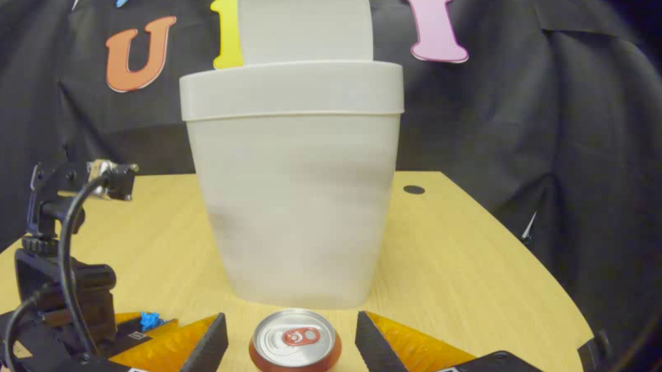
Operator: Determine whether the bin at 293,178 is positioned at a distance of less than 120 mm from the camera. (yes/no)
Robot: no
Operator: From this vantage point, how far off is the spot at 126,213? Use mm.
Robot: approximately 506 mm
Operator: What is the direct line distance between the spot at 148,51 and the bin at 293,178? Use mm.
Robot: approximately 847 mm
Operator: Let me check the distance from the spot at 411,50 to the spot at 240,222. Use mm.
Robot: approximately 685 mm
Operator: I want to know how far the spot at 411,50 is from the camera. Use mm.
Robot: approximately 628 mm
